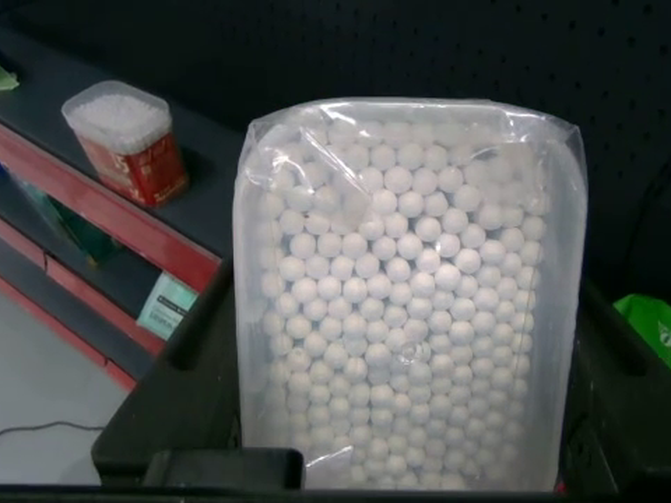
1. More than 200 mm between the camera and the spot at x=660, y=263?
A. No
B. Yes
B. Yes
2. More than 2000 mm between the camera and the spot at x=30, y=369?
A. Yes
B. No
B. No
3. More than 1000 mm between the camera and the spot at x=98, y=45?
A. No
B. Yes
A. No
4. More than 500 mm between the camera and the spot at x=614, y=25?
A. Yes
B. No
B. No
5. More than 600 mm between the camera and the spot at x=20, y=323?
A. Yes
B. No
A. Yes
